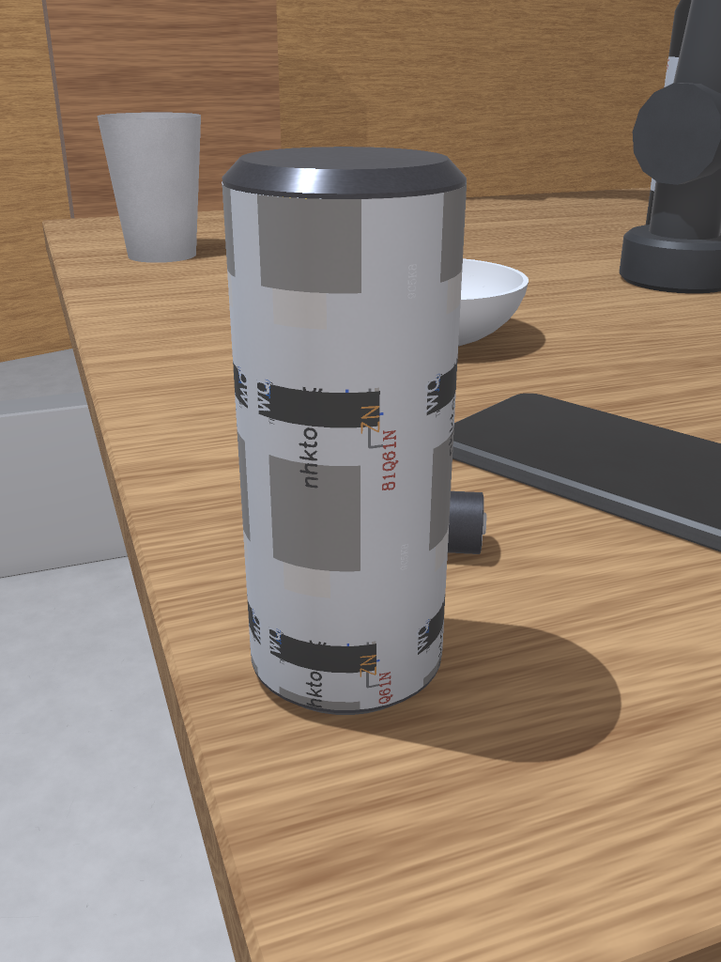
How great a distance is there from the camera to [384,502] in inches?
7.97

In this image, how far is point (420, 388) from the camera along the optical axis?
19.5 cm

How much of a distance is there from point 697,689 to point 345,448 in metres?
0.123

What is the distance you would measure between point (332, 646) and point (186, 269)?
54.1 cm

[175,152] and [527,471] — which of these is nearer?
[527,471]

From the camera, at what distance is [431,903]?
181 millimetres

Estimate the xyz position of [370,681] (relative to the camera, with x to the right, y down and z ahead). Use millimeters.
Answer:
(2, 50, 223)

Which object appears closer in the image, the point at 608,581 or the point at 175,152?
the point at 608,581

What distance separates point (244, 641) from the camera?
261mm

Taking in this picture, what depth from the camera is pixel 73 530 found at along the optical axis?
6.412 ft

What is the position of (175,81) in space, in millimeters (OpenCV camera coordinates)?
(-445, -960, 2155)

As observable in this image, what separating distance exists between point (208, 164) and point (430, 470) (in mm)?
2237

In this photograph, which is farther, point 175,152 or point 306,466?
point 175,152

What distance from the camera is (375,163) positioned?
0.598 ft

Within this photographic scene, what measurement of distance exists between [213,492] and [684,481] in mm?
180

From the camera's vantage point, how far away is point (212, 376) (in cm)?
47.2

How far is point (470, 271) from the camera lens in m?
0.564

